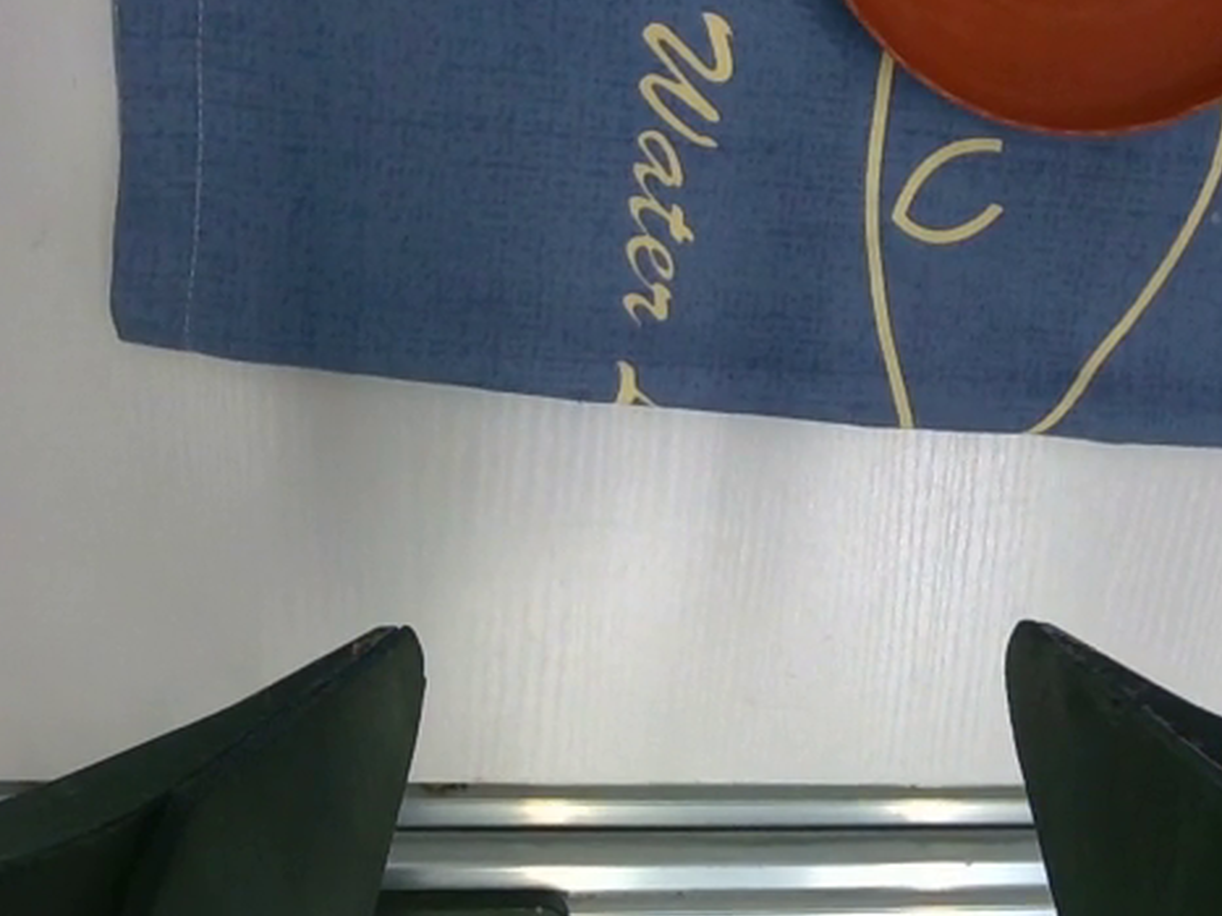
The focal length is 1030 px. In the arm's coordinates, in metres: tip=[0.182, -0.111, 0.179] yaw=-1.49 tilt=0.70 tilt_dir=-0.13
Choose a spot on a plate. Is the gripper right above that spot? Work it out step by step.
Plate: at (1053, 9)
Spot straight below the gripper: (622, 481)
Gap right in the image ≈ 0.125 m
Gap up in the image ≈ 0.135 m
Image right, in the arm's axes = (cos(yaw), sin(yaw)) = (cos(-1.49), sin(-1.49)) = (0.081, -0.997)
Image up, in the arm's axes = (-sin(yaw), cos(yaw)) = (0.997, 0.081)
Move = gap right × image right + gap up × image up = 0.125 × (0.081, -0.997) + 0.135 × (0.997, 0.081) = (0.145, -0.114) m
Target = tip + move = (0.182, -0.111) + (0.145, -0.114) = (0.327, -0.225) m
Distance to move = √(0.145² + (-0.114)²) = 0.184 m
Lined up (within 0.02 m)? 0.184 ≥ 0.02, so no
